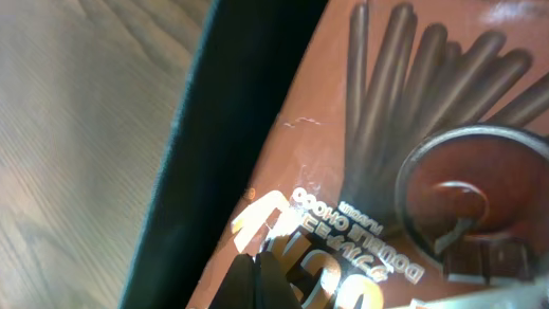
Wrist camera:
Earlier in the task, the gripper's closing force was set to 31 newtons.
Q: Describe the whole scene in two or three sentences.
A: A shiny reddish-brown package printed with dark chocolate-coloured sticks and a cup lies beside a dark raised edge, with a wood-grain surface to the left. White lettering on the package appears upside down. Dark pointed gripper tips reach in from the bottom of the view.
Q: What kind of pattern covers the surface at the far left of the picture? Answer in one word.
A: Woodgrain
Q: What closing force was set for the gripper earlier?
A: 31 newtons
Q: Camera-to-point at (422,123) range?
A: 8.8 cm
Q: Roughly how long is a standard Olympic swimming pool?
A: 50 metres
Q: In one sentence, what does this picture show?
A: It shows a close-up of a reddish-brown snack package with upside-down lettering, next to a dark edge and a wood-grain surface, with dark gripper tips at the bottom.
